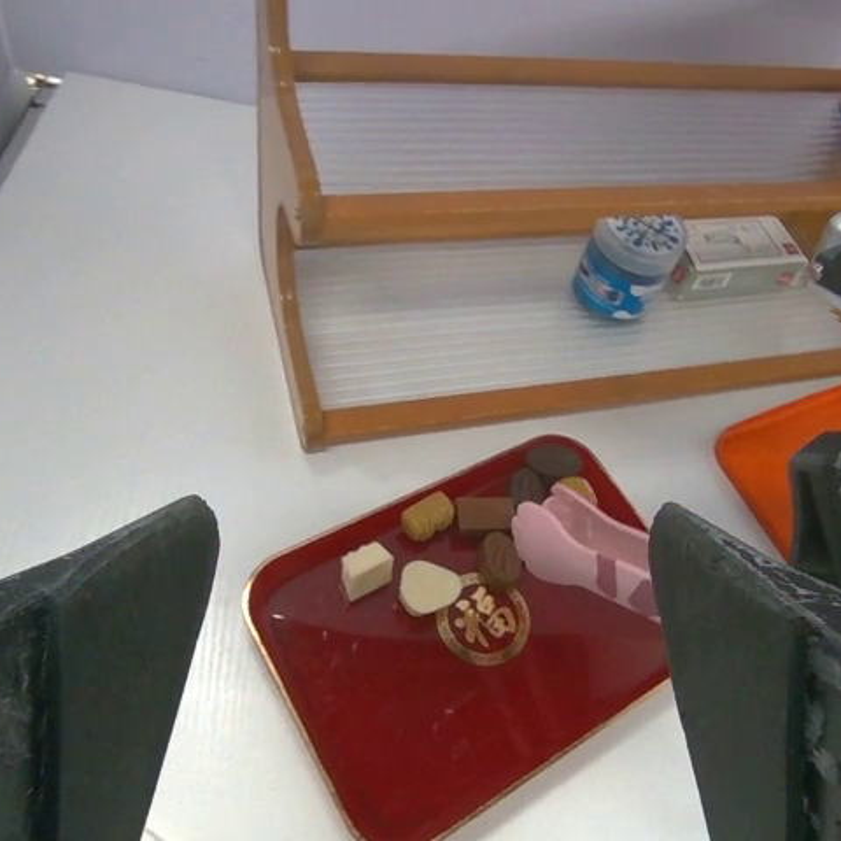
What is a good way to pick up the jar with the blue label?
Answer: Grip it around its sides and lift it straight up, keeping it clear of the shelf above and the box next to it.
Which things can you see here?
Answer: Red tray, small sweet-like pieces, pink tongs, shelf, blue jar, small box, orange object, gripper fingers
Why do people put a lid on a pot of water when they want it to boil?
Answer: The lid keeps heat in, so the water boils sooner.
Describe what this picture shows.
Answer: Between two dark gripper fingers, a red tray holding small brown, tan and cream pieces and pink tongs sits on a white surface in front of a wooden-framed shelf.
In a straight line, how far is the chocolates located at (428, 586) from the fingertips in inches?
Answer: 11.3 inches
